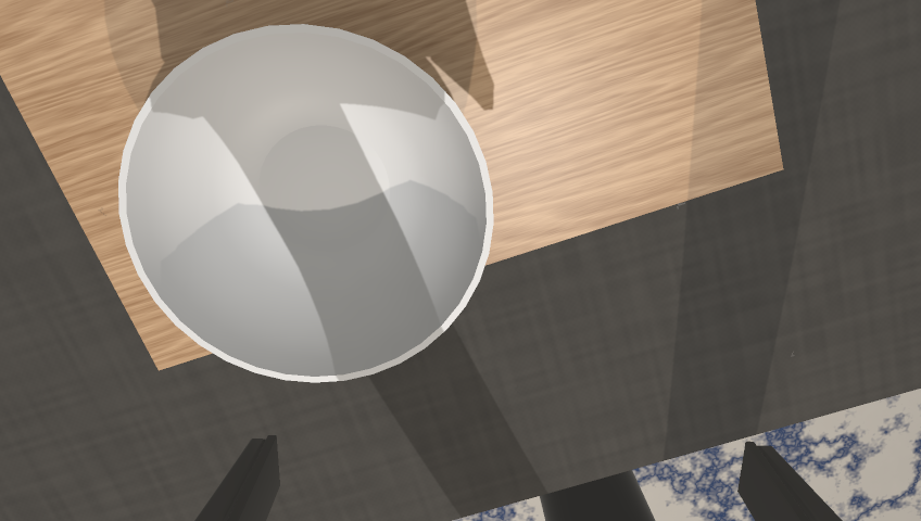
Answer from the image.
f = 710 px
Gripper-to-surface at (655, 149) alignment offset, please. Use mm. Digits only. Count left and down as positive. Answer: -85, -20
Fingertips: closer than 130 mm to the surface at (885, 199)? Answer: No.
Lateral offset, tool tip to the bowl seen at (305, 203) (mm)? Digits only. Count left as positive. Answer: 83
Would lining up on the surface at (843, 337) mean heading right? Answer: Yes.
